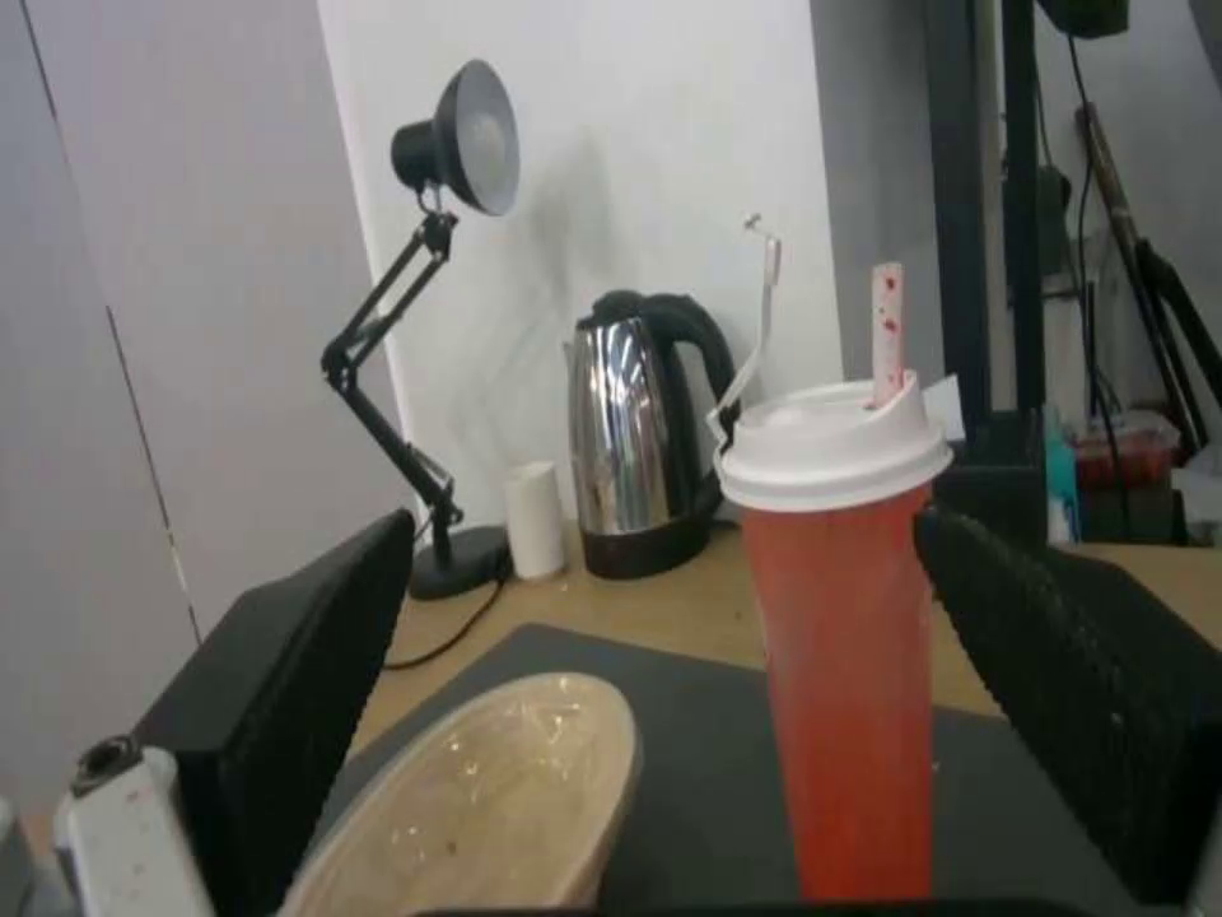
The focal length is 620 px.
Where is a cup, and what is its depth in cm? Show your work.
Pixel: (532, 492)
Edges: (506, 524), (562, 517)
Apparent size = √((562 - 506)² + (524 - 517)²) = 56 px
Actual size ≈ 6.7 cm
Distance from the camera = focal length × actual size / apparent size = 620 × 6.7 / 56 = 74.2 cm
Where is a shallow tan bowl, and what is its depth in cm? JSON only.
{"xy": [498, 810], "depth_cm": 36.5}
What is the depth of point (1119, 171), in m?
2.085
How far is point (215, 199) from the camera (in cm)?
101.9
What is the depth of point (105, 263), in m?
0.955
